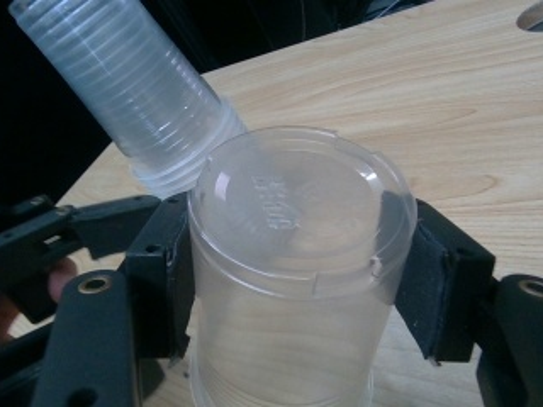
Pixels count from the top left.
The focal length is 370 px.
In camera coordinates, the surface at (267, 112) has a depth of 382 mm.
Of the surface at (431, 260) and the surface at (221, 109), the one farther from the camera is the surface at (221, 109).
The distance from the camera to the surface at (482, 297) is 76 mm.
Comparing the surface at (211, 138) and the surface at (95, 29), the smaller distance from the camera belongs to the surface at (95, 29).
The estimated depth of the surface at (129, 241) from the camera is 160 mm.
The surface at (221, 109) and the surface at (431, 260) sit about 147 mm from each other.
